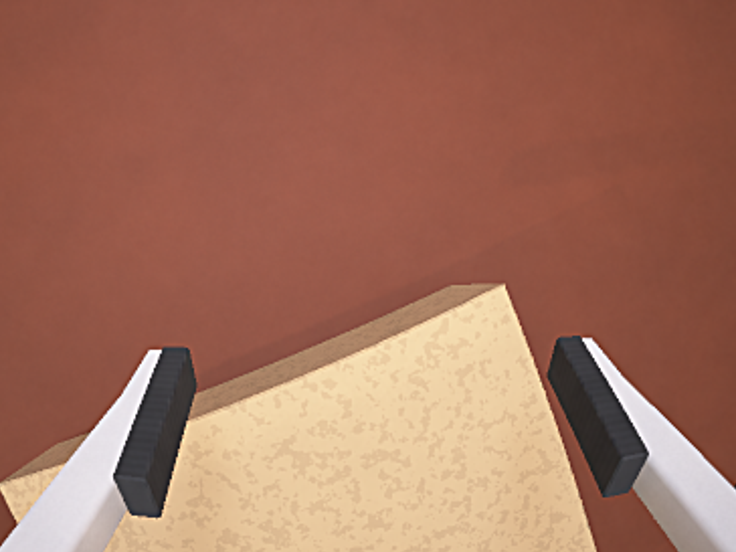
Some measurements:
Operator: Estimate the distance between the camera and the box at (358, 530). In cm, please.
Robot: Approx. 15.9 centimeters
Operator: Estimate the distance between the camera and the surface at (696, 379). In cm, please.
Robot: Approx. 24.5 centimeters
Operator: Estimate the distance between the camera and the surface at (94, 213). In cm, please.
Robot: Approx. 20.0 centimeters
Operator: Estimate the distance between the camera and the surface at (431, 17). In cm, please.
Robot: Approx. 22.6 centimeters
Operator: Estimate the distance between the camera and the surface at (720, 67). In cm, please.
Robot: Approx. 25.6 centimeters
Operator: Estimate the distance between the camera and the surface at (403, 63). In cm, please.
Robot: Approx. 22.3 centimeters
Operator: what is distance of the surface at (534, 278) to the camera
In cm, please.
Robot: Approx. 23.0 centimeters
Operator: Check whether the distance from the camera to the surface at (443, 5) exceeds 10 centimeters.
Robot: Yes
